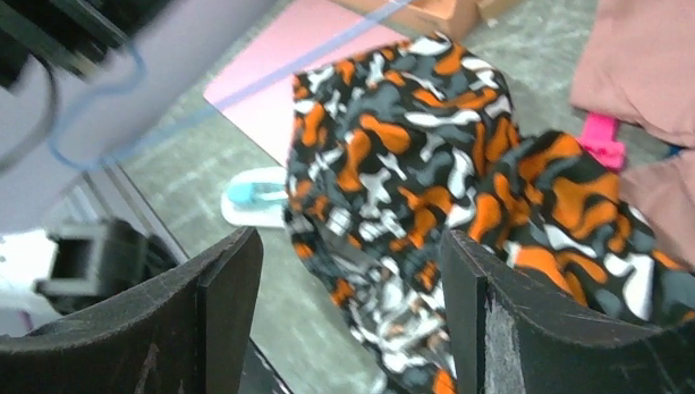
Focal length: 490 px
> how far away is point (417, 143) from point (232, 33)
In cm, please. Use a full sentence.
The distance separating point (232, 33) and point (417, 143) is roughly 43.9 cm.
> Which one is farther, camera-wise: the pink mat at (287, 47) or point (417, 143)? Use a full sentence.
Depth comparison of the pink mat at (287, 47) and point (417, 143): the farther is the pink mat at (287, 47).
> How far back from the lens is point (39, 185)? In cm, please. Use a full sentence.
From the viewpoint of this photo, point (39, 185) is 69.2 cm away.
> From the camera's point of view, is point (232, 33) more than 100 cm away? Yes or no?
no
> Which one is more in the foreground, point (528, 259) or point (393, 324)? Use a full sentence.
In this photo, of point (528, 259) and point (393, 324), the one closer to the camera is point (528, 259).
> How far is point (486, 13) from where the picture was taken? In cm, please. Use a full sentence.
Point (486, 13) is at a depth of 55.2 cm.
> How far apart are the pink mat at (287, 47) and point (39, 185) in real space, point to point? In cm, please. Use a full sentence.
The estimated distance from point (39, 185) to the pink mat at (287, 47) is 39.2 cm.
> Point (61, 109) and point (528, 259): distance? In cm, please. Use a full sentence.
The actual distance between point (61, 109) and point (528, 259) is close to 61.4 cm.
